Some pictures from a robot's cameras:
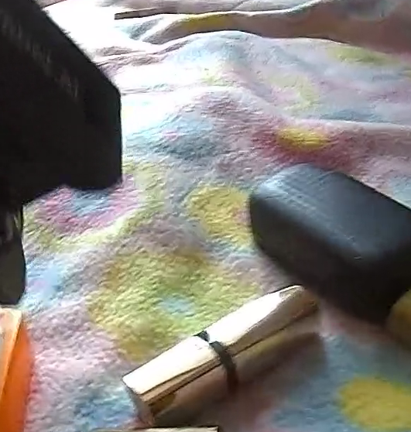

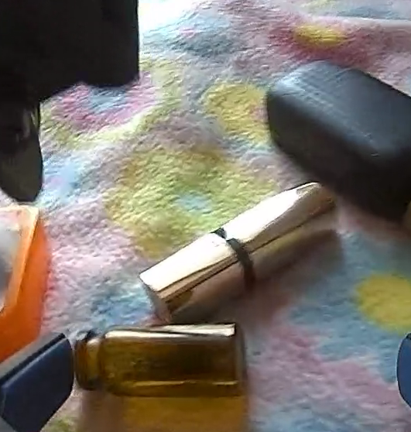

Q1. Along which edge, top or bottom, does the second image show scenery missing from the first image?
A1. Bottom.

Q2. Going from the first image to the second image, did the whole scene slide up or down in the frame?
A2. Up.

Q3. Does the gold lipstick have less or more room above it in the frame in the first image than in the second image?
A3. More.

